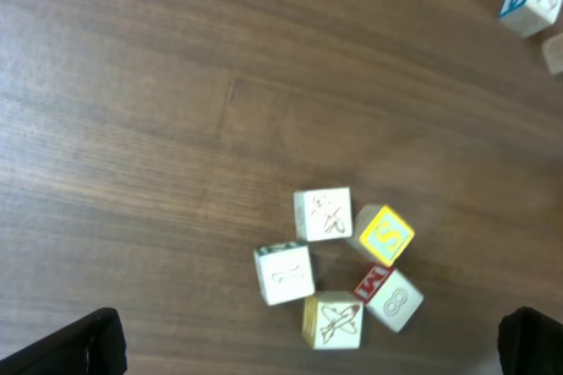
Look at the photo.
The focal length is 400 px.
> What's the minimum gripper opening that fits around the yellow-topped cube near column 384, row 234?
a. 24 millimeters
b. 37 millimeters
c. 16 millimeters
b
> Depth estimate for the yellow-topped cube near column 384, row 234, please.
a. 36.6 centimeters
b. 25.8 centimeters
b
